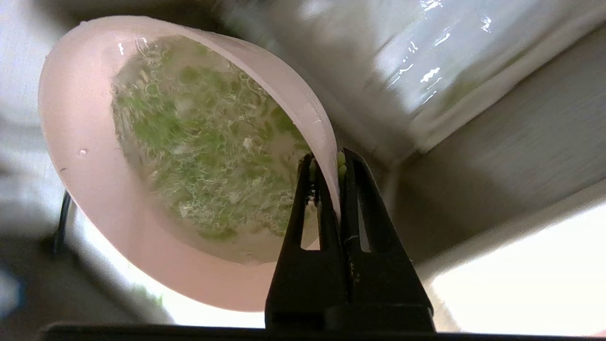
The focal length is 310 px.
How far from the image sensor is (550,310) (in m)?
0.234

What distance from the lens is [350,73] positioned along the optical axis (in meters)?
0.382

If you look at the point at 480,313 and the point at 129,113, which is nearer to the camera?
the point at 129,113

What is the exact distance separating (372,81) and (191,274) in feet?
0.997

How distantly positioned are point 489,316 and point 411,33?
0.295m

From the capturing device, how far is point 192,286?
0.184 m

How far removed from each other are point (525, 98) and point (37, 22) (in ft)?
1.488

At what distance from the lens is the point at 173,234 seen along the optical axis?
0.196 meters

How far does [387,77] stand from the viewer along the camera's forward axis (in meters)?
0.373

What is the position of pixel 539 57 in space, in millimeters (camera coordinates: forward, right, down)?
(303, 238, -115)

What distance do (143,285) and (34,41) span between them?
0.320 m

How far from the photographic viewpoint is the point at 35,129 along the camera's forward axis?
0.318 meters

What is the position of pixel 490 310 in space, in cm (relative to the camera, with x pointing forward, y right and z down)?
(25.6, 15.9, 11.9)

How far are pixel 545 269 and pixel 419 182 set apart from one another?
0.180 metres

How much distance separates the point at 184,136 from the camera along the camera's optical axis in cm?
17.7

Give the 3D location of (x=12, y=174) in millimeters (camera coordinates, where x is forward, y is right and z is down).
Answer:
(356, -346, 5)

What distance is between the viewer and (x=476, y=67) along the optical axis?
333mm

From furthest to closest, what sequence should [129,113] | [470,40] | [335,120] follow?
[335,120]
[470,40]
[129,113]

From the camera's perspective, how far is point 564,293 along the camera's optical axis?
0.222 meters

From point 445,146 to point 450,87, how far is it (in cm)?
7.0

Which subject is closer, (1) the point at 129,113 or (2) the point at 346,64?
(1) the point at 129,113

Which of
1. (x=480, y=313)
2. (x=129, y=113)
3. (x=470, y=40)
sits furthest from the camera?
(x=470, y=40)
